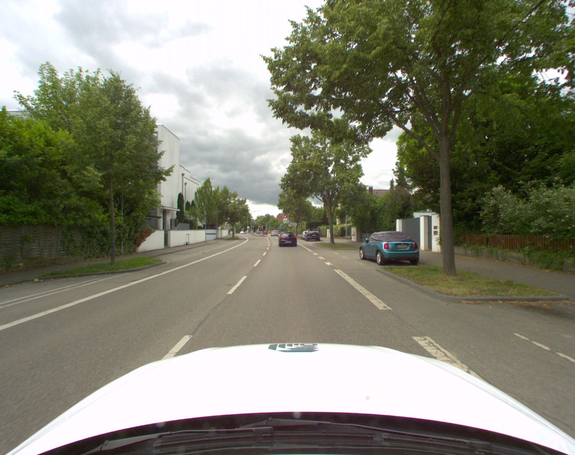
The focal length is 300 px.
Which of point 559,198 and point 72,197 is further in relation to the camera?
point 72,197

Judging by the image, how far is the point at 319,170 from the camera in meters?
25.2

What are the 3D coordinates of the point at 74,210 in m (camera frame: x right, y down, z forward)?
(-10.39, -0.80, 14.70)

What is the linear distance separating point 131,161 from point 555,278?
1495 centimetres

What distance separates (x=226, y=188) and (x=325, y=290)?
50.0 meters

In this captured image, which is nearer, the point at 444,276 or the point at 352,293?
the point at 352,293

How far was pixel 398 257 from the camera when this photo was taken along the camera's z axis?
12.5 m

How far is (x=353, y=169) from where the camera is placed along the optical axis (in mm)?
25091

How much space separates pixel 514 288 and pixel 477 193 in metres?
8.50

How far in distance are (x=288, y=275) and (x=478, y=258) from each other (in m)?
8.62

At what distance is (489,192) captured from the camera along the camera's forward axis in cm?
1331

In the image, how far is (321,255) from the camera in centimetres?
1857

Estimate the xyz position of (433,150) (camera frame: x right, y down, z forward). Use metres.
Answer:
(4.10, -2.12, 8.44)

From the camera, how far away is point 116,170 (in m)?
12.3

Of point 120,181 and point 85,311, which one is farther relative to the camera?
point 120,181

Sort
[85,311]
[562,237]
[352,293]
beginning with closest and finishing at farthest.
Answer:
[85,311] → [352,293] → [562,237]

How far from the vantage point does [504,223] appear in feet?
39.2

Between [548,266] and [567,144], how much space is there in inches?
175

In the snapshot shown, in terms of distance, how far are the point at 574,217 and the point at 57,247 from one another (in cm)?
1943

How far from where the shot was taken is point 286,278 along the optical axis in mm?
9768

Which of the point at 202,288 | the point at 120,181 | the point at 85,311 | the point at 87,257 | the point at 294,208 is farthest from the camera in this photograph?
the point at 294,208

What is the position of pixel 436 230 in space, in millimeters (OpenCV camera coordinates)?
(8580, 194, 17279)

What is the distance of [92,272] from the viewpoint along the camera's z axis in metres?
11.7
